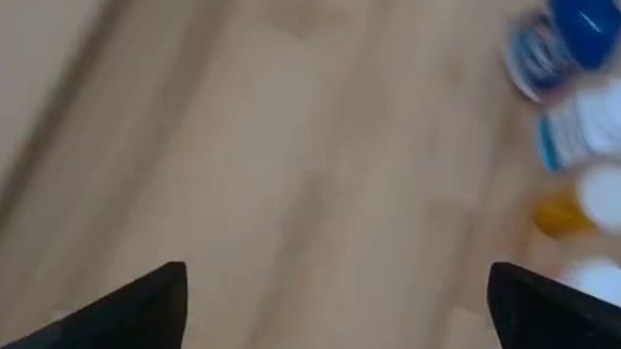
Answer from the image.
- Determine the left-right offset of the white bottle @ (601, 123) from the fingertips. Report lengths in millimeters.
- Looks like 204mm to the right.
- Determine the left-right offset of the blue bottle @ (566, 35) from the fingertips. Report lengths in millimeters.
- Looks like 185mm to the right.
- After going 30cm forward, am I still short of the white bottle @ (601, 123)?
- No.
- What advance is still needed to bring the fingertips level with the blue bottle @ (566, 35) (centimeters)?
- Roughly 27.4cm ahead of the tips.
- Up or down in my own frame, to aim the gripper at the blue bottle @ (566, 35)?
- It's up.
